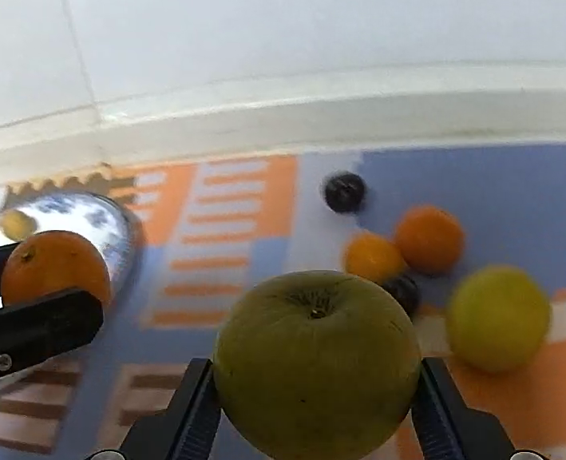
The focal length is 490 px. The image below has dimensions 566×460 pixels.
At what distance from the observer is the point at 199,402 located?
0.099 m

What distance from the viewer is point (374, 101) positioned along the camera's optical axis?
1.302 feet

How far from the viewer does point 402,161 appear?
37.4 cm

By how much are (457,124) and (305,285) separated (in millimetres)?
338

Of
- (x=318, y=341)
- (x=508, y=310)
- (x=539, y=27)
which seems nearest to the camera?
(x=318, y=341)

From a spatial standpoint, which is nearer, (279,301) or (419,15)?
(279,301)

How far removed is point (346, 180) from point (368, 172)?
5.2 centimetres

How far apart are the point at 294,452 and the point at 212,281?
0.674 ft

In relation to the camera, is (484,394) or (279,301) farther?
(484,394)

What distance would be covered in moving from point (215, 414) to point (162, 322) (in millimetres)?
175

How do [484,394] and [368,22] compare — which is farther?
[368,22]

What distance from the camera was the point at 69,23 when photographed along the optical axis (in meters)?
0.386

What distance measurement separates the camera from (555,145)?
364 millimetres

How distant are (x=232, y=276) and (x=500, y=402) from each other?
0.564 feet

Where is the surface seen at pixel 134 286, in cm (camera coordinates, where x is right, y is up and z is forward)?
(-9.6, -3.6, 30.8)

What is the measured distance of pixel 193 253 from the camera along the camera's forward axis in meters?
0.324

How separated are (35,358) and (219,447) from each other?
0.108 m

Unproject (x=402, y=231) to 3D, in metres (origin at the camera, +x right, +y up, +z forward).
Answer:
(0.066, -0.001, 0.269)

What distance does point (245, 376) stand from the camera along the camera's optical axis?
0.102m

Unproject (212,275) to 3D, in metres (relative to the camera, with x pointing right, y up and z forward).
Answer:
(-0.044, -0.028, 0.305)

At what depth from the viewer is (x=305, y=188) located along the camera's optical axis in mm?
367

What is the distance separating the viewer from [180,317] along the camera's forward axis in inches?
10.99

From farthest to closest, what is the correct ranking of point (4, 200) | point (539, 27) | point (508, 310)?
1. point (4, 200)
2. point (539, 27)
3. point (508, 310)
